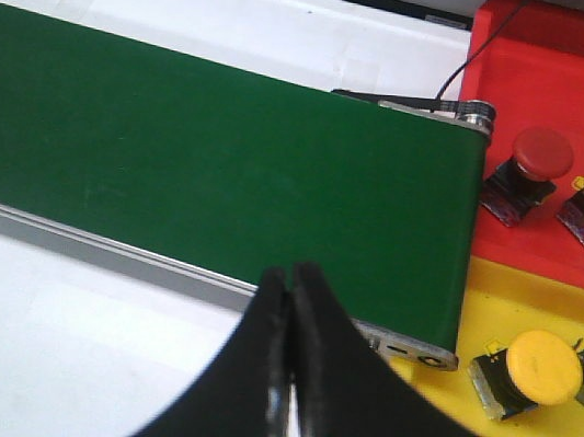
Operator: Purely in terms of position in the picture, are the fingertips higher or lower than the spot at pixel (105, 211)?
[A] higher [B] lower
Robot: B
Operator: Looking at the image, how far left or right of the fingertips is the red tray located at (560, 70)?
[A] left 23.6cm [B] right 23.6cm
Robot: B
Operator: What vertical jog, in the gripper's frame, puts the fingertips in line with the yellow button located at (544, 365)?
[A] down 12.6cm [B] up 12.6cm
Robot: A
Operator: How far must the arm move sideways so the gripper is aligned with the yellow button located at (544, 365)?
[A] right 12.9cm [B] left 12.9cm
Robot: A
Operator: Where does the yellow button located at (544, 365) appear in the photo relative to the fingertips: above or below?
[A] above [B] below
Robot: B
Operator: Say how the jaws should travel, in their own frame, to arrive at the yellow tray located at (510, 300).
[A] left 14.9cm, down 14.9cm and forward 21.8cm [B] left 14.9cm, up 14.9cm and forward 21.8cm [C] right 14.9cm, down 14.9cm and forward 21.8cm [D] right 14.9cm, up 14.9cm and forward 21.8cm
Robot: C
